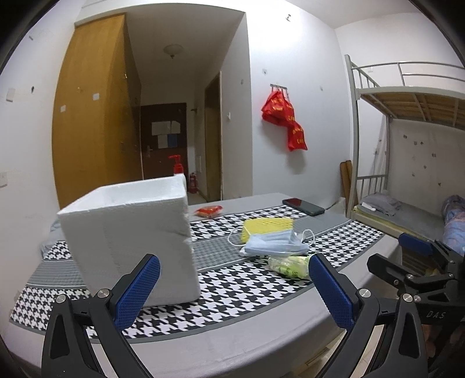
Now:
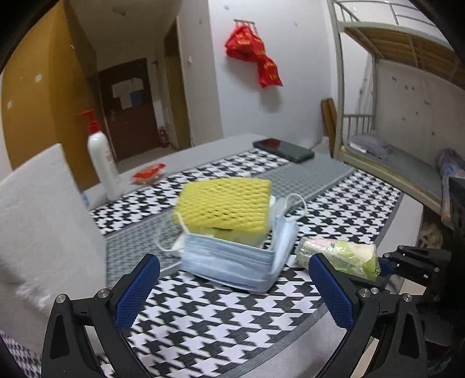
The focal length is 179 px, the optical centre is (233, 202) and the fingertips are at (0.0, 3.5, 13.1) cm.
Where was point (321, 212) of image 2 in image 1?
[323, 242]
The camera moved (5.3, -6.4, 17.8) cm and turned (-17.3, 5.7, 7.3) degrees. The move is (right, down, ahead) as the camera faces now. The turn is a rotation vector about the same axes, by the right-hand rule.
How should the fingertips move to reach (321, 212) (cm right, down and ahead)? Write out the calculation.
Same point in image 1: (323, 242)
Lens distortion: too large to triangulate
Depth by eye ~ 23.3 cm
Right of the camera ~ 12.5 cm
Down from the camera ~ 1.4 cm
Offset = (right, down, depth) - fingertips = (12.5, 1.4, 23.3) - (0.0, 3.5, 13.1) = (12.5, -2.1, 10.2) cm
Would closing now pinch that exact spot? no
